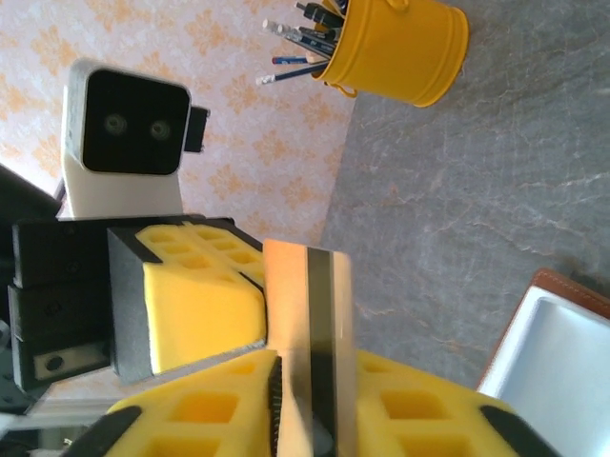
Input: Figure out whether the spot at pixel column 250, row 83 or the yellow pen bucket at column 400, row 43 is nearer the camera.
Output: the yellow pen bucket at column 400, row 43
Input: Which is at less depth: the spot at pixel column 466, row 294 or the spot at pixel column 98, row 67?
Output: the spot at pixel column 98, row 67
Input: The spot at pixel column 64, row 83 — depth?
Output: about 48.2 centimeters
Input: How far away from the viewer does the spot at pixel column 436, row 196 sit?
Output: about 34.1 centimeters
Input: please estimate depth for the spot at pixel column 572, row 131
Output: about 22.4 centimeters
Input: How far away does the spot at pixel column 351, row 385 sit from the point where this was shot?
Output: about 6.7 centimeters
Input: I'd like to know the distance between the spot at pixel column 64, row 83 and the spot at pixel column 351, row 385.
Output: about 57.1 centimeters
